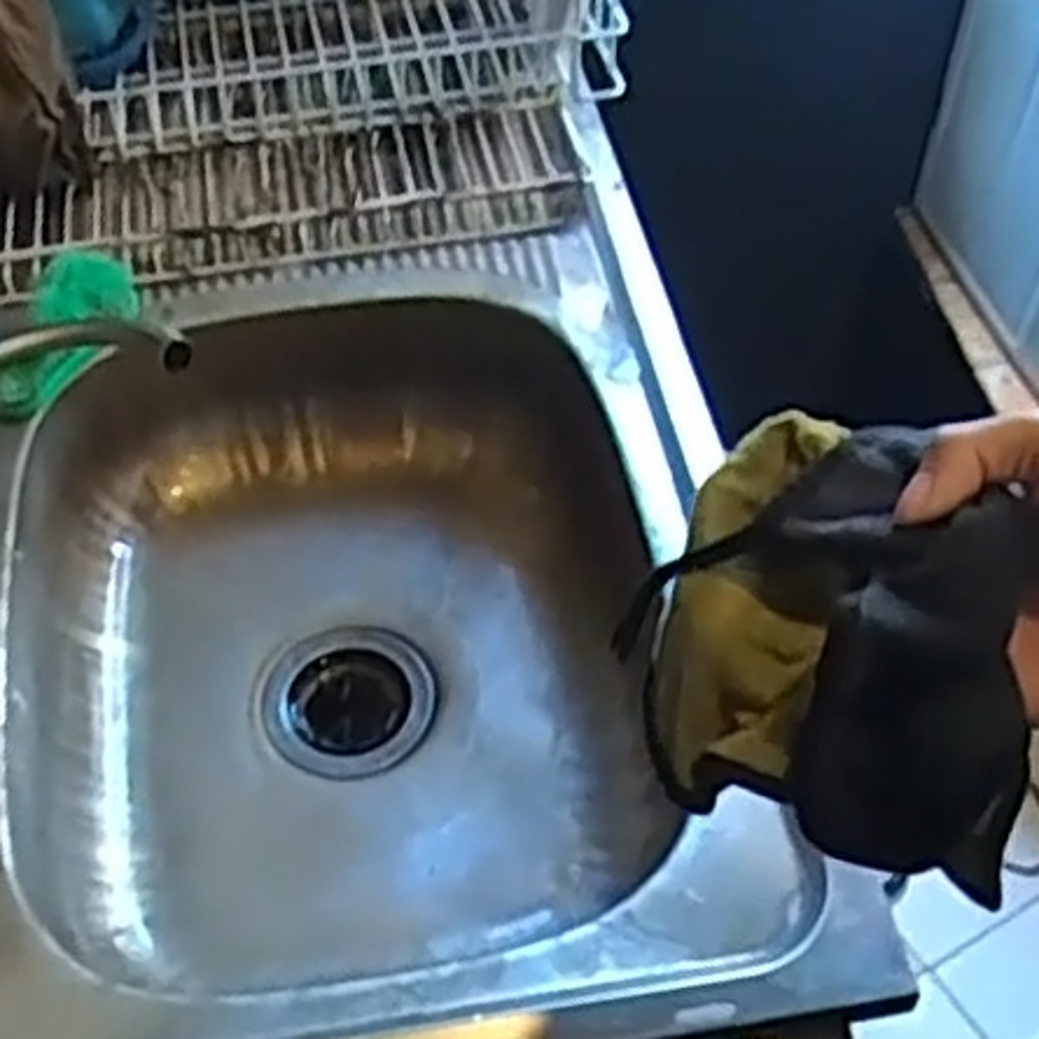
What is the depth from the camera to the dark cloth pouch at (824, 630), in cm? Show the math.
Opposite edges: (837, 423), (840, 862)
Real size across the line of sight ≈ 14.2 cm
Size in pixels = √((840 - 837)² + (862 - 423)²) = 439 px
Focal length ≈ 1440 px
Depth = focal length × real size / size in pixels = 1440 × 14.2 / 439 = 46.6 cm
